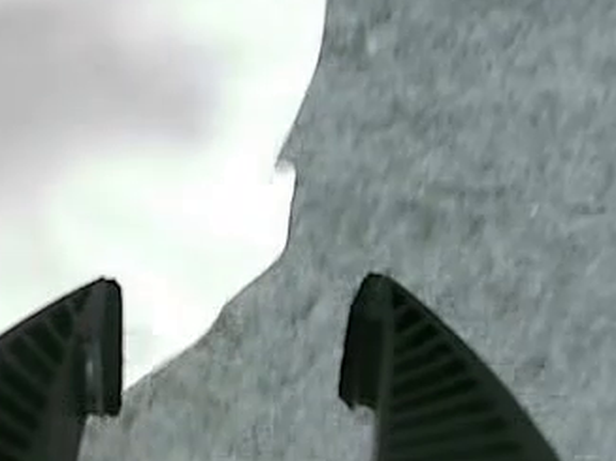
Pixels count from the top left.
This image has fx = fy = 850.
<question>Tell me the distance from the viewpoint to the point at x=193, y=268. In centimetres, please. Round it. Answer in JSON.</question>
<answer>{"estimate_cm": 22}</answer>
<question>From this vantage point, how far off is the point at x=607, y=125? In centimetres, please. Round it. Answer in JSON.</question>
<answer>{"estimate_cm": 22}</answer>
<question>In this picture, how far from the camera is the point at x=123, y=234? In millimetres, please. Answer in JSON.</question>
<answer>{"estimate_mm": 215}</answer>
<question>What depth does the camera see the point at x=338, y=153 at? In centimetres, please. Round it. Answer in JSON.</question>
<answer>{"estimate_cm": 22}</answer>
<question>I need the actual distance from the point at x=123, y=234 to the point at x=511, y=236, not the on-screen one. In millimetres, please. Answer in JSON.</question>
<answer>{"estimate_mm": 100}</answer>
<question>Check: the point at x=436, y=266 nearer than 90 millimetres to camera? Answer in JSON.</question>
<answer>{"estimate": false}</answer>
